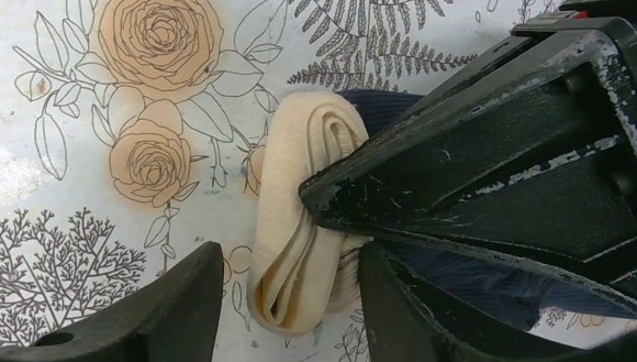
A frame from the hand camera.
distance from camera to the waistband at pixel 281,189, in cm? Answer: 14.3 cm
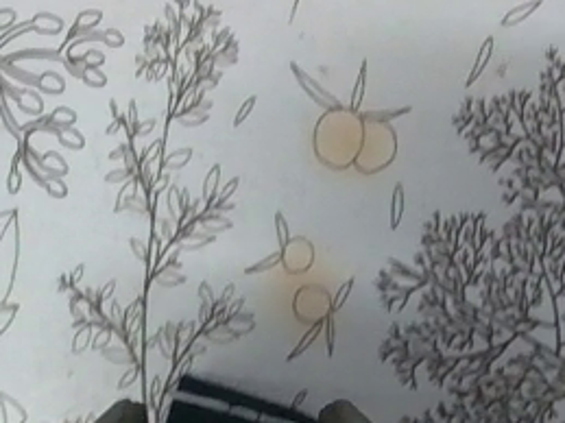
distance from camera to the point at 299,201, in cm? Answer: 17.1 cm
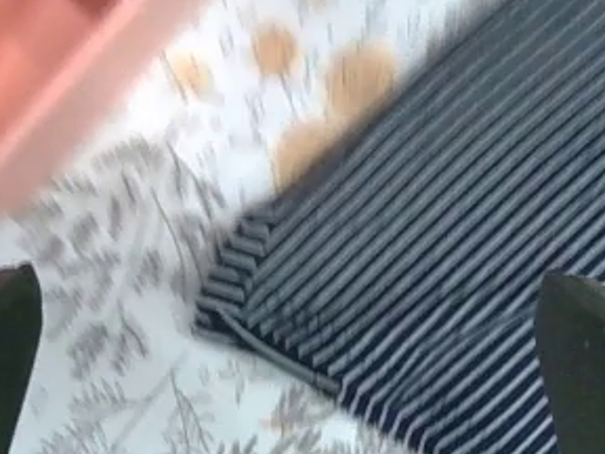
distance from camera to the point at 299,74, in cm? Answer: 37.9 cm
